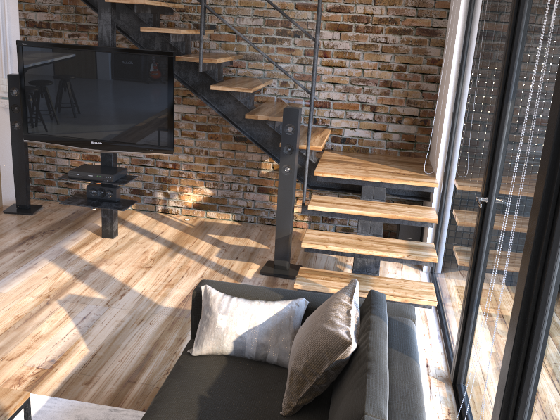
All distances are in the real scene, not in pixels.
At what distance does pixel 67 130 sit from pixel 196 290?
2455mm

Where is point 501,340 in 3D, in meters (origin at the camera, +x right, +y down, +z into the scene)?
(0.87, 0.51, 2.47)

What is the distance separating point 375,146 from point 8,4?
11.3 ft

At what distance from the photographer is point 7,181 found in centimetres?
593

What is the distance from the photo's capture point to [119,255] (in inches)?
185

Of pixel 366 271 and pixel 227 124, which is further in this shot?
pixel 227 124

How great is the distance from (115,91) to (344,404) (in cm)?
324

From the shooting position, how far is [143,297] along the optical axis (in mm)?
4011

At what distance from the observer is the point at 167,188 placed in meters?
5.70

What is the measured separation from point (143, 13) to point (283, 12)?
124 centimetres

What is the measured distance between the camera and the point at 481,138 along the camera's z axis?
10.8 feet

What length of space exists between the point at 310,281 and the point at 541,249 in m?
2.16

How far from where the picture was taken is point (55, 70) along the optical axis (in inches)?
179

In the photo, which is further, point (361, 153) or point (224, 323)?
point (361, 153)

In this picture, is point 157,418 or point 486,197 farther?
point 486,197

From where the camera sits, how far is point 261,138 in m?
4.96

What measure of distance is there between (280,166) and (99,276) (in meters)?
1.47

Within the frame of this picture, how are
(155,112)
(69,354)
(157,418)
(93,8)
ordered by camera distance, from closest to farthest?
1. (157,418)
2. (69,354)
3. (155,112)
4. (93,8)

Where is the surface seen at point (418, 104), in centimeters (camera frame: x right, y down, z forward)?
(114, -87, 515)

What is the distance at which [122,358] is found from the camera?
3.29 meters

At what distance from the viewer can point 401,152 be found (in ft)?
17.3

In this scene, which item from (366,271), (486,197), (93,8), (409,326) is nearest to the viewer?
(409,326)

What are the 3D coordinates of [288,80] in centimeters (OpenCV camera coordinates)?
(6, -89, 430)
